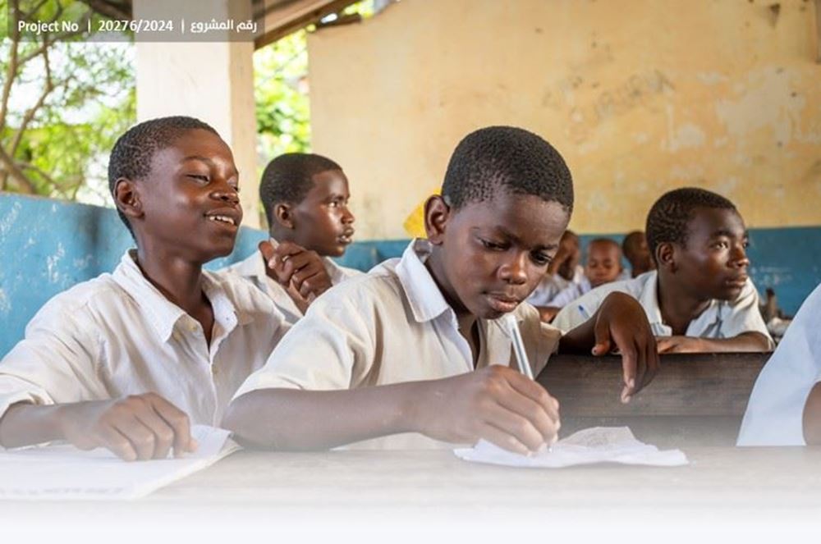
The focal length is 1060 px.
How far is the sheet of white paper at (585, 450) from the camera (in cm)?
100.5
